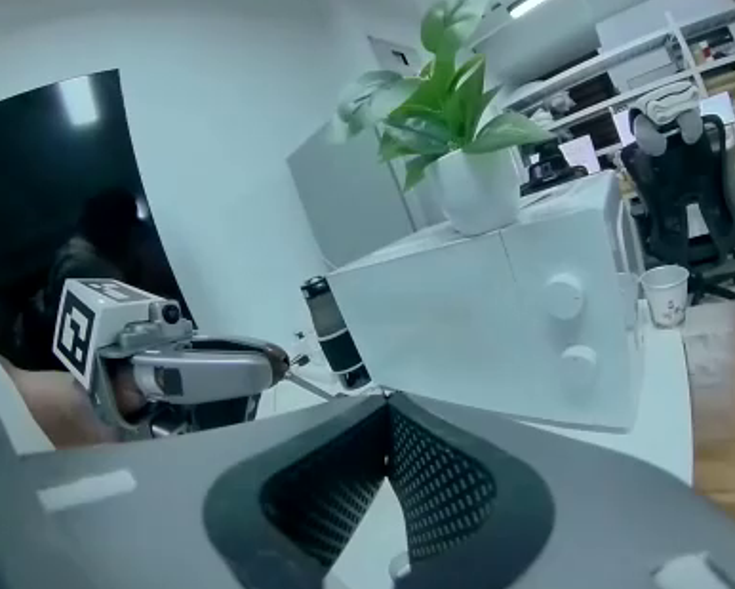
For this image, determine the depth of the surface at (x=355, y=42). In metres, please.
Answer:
1.279 m
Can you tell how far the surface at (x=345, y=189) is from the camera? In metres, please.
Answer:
0.991 m
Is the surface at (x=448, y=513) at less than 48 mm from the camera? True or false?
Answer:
false
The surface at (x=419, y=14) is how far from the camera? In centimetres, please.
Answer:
168.5 cm
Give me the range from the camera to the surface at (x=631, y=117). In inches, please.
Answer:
33.3 in
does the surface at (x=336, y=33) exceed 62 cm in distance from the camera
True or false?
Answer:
true
